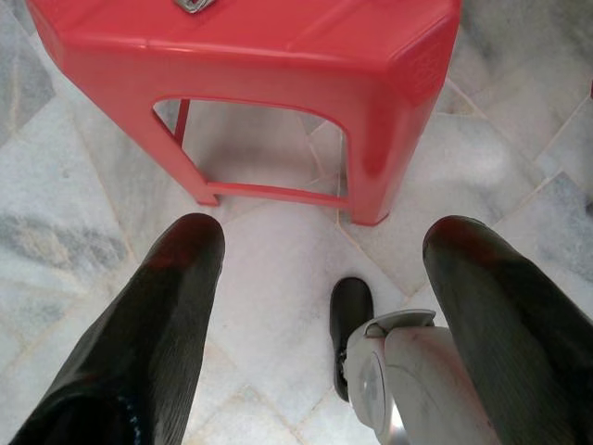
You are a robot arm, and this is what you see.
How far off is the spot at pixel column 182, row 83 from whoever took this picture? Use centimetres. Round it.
about 24 centimetres
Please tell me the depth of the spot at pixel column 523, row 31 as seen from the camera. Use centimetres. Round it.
about 66 centimetres
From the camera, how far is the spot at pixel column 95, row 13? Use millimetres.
about 223 millimetres
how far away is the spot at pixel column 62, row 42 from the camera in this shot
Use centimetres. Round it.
about 23 centimetres
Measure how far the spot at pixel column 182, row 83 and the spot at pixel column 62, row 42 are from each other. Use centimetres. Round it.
about 7 centimetres
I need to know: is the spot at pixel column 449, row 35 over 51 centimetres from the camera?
no
